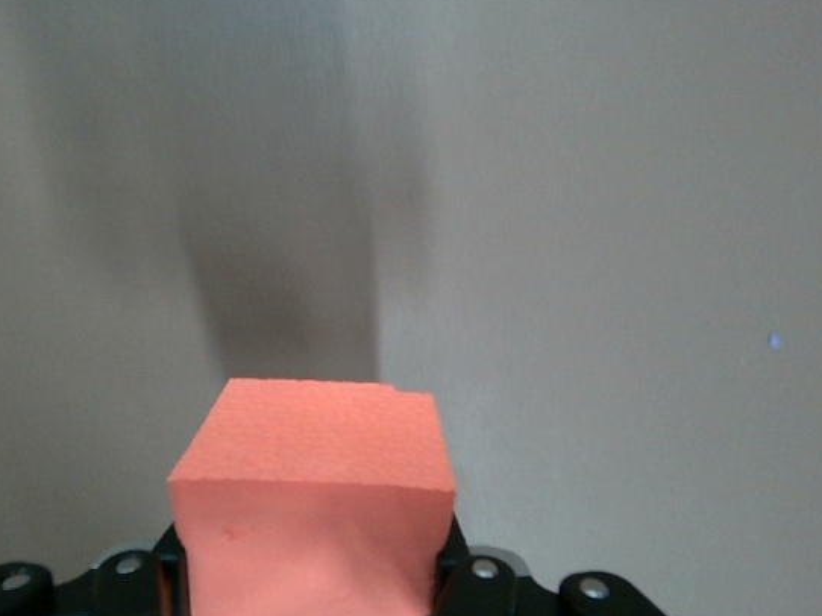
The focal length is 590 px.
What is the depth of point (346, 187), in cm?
22.9
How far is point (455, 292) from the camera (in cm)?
23.8
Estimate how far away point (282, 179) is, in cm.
22.8
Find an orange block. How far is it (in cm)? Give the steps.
Pixel: (313, 487)
Edges: (176, 524), (449, 524)
Size in the image = 449 - 176 = 273 px
True size ≈ 5.5 cm
Distance = focal length × true size / size in the image = 590 × 5.5 / 273 = 11.9 cm
